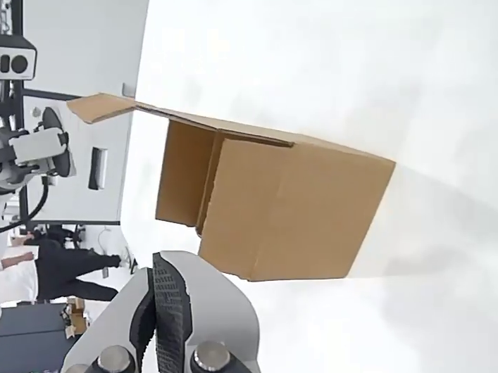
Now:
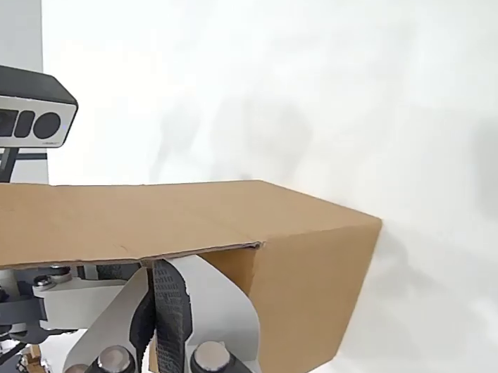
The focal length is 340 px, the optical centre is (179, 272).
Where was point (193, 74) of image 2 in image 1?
[289, 24]
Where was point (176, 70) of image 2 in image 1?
[275, 21]
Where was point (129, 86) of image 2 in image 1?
[228, 36]
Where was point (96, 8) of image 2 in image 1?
out of view
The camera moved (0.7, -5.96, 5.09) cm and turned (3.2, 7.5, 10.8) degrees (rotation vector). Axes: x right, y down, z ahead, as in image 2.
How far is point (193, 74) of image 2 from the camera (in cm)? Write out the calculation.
Match in image 1: (289, 24)
Lens distortion: too large to triangulate
Depth ~ 24.5 cm
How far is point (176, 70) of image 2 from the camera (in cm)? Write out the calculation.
Match in image 1: (275, 21)
Lens distortion: too large to triangulate
Depth ~ 26.1 cm
